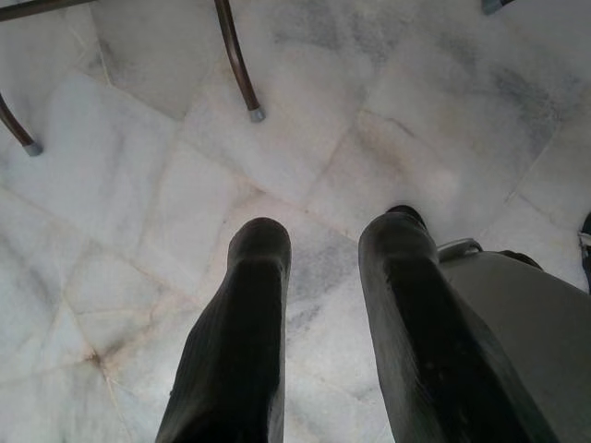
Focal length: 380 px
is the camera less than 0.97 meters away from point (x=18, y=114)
yes
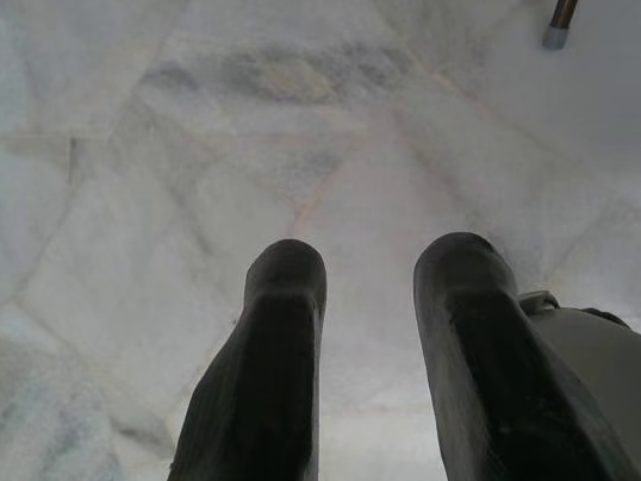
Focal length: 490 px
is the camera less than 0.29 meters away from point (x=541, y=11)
no
